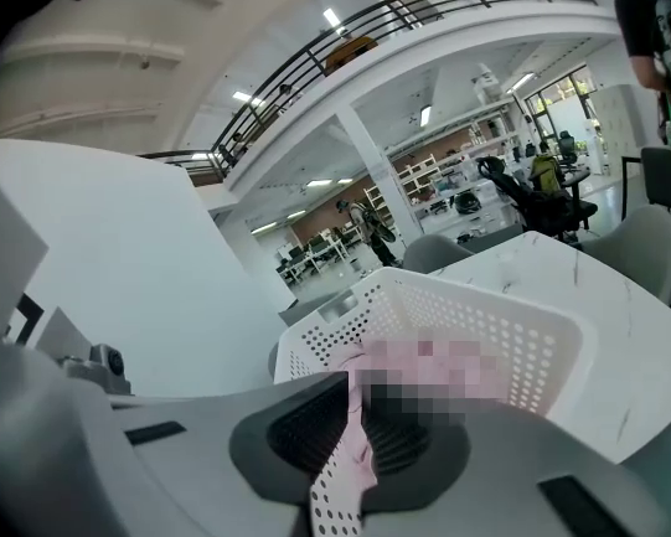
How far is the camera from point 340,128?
288.0cm

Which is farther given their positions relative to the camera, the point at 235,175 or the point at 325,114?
the point at 235,175

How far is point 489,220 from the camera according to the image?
221.4 centimetres

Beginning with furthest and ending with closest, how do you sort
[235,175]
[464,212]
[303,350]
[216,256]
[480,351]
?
[235,175], [464,212], [216,256], [303,350], [480,351]

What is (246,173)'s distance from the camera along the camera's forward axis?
3.304 meters

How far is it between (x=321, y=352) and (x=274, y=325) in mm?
1125

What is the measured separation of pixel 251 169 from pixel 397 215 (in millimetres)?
2785

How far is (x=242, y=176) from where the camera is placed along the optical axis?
3384 millimetres

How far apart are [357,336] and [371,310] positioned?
6.6 centimetres

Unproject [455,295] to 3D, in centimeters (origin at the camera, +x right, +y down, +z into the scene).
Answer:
(15.1, 3.3, 20.6)

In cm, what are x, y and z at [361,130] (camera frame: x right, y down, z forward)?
(30.4, -184.5, 220.3)

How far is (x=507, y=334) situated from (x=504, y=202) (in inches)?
114.99

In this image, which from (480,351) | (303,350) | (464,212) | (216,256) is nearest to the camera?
(480,351)

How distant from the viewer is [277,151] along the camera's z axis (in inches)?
112.28

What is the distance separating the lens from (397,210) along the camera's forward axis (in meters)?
2.460

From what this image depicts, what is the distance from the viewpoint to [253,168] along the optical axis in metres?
3.198

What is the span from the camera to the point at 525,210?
1001mm

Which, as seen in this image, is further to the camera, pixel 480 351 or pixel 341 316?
pixel 341 316

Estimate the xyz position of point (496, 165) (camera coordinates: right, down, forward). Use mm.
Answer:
(1133, -774, 982)

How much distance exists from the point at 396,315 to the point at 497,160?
4.740 feet

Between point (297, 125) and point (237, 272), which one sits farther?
point (297, 125)

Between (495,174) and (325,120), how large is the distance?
2.329 meters

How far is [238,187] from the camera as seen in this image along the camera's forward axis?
3.567 m
